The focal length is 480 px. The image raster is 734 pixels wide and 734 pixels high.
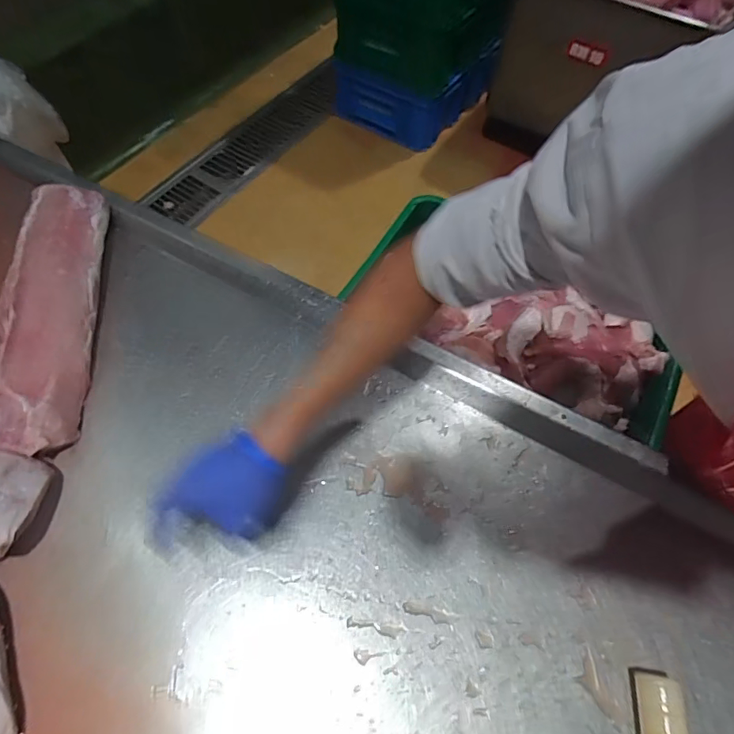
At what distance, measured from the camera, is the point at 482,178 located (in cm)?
244.3

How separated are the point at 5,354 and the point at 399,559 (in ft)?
1.818

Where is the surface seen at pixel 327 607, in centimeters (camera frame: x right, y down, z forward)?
(-4.4, 25.7, 51.7)

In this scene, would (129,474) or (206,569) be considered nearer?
(206,569)

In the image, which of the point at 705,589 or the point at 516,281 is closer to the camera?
the point at 516,281

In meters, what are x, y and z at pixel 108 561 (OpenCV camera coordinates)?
(-0.292, 0.219, 0.529)

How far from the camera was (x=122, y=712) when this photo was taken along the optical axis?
1.530 feet

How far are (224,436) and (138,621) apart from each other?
217mm

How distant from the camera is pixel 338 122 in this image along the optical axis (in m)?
2.236

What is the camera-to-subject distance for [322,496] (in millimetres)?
570

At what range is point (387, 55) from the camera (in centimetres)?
202.1

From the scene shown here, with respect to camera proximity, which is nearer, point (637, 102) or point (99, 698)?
point (637, 102)

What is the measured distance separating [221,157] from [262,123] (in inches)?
10.87

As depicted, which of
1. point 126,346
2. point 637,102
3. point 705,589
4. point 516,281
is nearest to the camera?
point 637,102

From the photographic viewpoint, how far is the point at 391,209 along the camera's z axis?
2186 mm

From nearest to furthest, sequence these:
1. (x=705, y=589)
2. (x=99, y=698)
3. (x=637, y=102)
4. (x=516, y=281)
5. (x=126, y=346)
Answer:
(x=637, y=102) < (x=516, y=281) < (x=99, y=698) < (x=705, y=589) < (x=126, y=346)

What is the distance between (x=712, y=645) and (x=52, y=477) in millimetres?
737

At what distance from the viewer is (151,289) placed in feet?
2.314

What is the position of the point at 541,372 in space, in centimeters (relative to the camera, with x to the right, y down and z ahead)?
(26.1, 0.8, 73.6)

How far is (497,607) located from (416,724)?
5.36 inches

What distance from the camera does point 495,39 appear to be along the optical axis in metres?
2.329

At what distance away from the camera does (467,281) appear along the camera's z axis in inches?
15.14

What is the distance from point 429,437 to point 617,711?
31.7 cm
